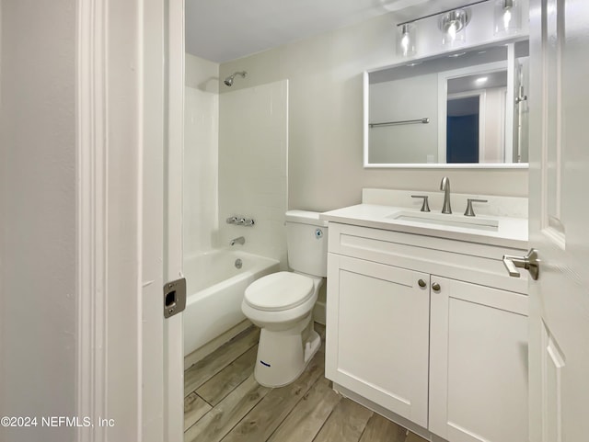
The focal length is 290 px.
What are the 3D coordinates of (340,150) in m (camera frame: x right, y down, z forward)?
(0.32, -0.50, 2.04)

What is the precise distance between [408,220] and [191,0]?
1763mm

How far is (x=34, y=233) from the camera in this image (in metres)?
0.56

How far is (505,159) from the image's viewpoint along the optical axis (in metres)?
1.47

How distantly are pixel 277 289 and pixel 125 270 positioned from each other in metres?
1.36

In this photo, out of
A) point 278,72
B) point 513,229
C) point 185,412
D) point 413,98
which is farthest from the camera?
point 278,72

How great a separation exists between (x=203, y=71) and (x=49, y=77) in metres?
2.34

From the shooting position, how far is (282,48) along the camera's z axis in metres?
2.24

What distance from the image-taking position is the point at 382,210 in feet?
5.42

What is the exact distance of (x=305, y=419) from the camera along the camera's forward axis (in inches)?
54.4

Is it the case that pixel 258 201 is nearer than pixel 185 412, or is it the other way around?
pixel 185 412

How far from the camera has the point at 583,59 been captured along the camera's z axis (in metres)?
0.37

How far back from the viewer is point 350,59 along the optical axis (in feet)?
6.35

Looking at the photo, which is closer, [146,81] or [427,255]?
[146,81]

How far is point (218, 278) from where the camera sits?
8.31 ft

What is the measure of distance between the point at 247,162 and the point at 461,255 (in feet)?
6.09

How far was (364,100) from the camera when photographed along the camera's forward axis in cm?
188

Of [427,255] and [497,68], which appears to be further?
[497,68]

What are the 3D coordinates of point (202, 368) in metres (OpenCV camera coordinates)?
(-0.55, 0.88, 1.74)

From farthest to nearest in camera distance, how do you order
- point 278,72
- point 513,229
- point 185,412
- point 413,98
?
1. point 278,72
2. point 413,98
3. point 185,412
4. point 513,229

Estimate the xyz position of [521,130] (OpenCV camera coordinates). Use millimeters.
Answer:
(1114, -447, 1430)

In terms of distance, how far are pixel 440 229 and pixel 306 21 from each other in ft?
5.29

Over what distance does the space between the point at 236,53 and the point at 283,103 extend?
2.10 ft
